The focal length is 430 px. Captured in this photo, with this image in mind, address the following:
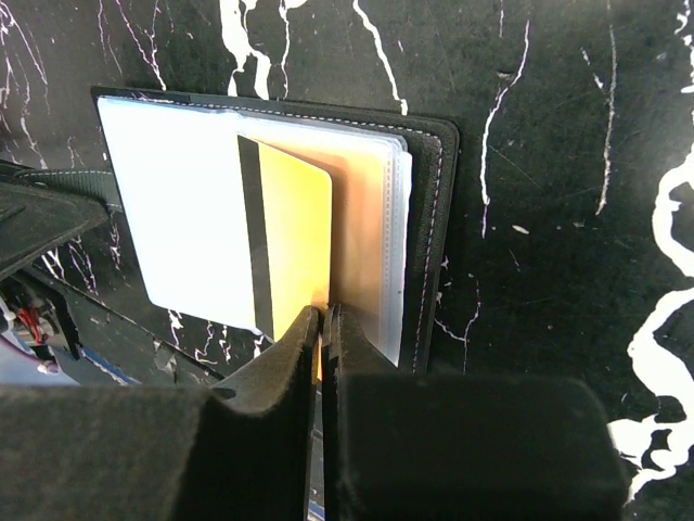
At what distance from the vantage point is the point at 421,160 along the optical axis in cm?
12.0

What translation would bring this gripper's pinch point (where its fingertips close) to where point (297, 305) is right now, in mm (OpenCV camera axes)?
(-11, -1, 11)

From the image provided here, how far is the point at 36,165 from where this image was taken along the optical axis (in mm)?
253

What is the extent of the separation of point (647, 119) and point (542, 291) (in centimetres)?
5.0

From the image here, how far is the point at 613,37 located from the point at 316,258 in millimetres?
98

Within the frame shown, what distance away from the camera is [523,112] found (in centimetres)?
10.4

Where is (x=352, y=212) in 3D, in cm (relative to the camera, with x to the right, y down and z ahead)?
(0.2, -1.6, 13.2)

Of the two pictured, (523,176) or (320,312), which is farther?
(320,312)

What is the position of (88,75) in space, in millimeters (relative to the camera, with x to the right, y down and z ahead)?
(-116, -84, 189)

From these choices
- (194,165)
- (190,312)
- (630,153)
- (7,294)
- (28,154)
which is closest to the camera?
(630,153)

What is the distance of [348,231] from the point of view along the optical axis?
0.136 meters

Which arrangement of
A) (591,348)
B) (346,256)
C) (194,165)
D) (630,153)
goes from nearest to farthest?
(630,153) → (591,348) → (346,256) → (194,165)

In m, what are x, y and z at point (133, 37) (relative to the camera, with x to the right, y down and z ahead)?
(-0.083, -0.088, 0.163)

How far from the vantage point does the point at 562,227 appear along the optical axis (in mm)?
111

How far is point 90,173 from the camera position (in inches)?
8.70

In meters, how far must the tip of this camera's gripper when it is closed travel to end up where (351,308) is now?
0.010

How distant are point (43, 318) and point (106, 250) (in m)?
0.158

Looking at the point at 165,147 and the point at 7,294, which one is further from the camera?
the point at 7,294

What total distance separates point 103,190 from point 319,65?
0.503ft

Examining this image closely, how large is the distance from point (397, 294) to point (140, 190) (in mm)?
122

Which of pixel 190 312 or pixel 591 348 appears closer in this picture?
pixel 591 348

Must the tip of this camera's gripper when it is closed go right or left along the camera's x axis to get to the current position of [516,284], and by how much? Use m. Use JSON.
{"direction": "right", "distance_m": 0.057}

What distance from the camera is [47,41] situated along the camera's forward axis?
0.194 m

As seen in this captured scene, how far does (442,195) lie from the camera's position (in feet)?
0.404

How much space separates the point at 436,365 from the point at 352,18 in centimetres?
11.4

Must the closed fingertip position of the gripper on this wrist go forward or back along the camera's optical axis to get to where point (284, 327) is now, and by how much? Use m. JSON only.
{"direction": "forward", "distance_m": 0.024}

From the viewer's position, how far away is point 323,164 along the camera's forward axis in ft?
0.425
